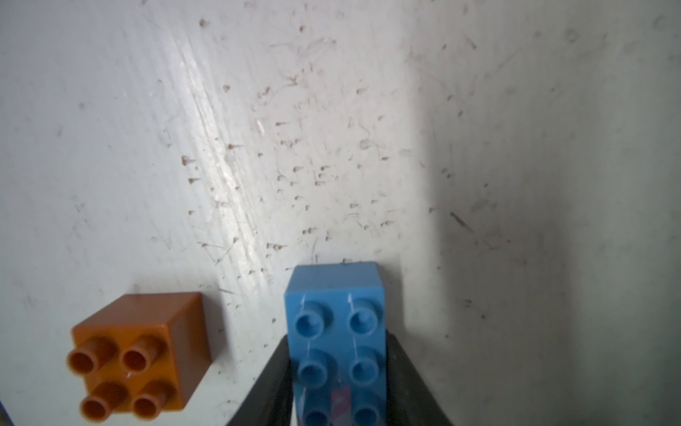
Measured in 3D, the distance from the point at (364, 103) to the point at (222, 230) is 2.6 in.
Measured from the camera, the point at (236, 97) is 3.2 in away.
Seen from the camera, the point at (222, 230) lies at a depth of 3.5 in.
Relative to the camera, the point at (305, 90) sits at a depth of 3.2 in.
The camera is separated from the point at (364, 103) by 3.2 in.
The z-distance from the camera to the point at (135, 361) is 3.0 in.
